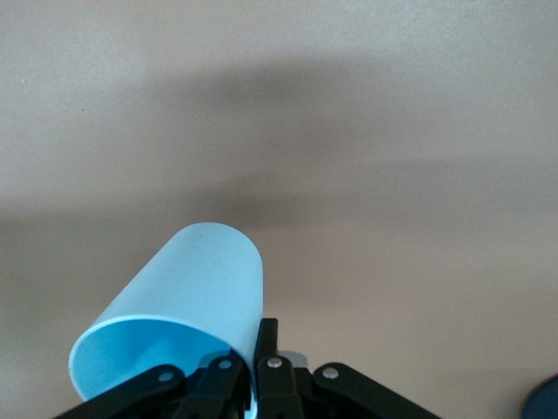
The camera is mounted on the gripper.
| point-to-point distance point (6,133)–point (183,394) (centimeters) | 35.8 |
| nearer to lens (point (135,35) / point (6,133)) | point (135,35) |
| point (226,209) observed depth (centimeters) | 33.0 |
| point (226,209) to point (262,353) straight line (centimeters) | 21.6 |
